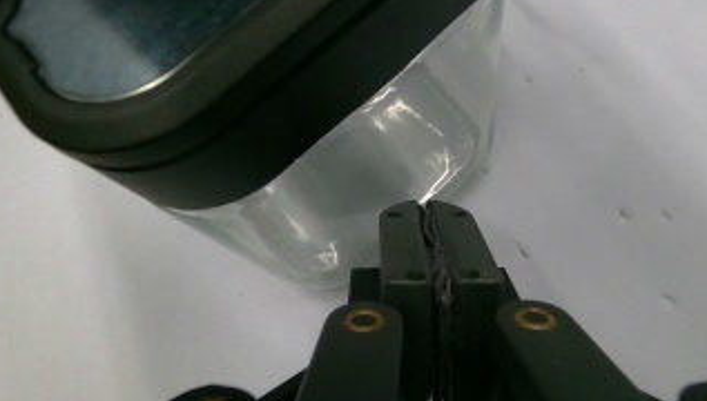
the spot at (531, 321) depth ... 6.7 centimeters
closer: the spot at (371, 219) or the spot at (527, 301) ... the spot at (527, 301)
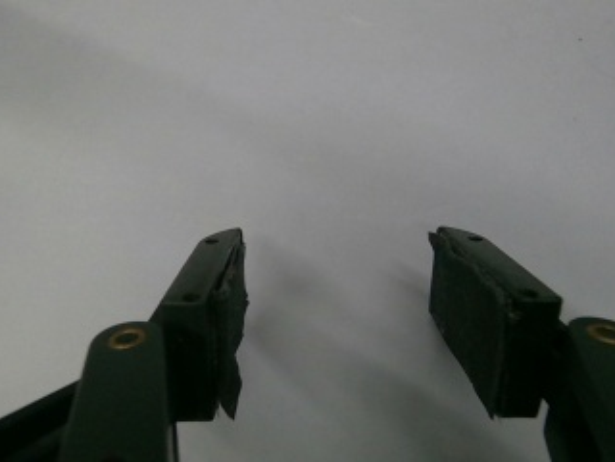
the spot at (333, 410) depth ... 10.5 centimeters
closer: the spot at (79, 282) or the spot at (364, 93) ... the spot at (79, 282)
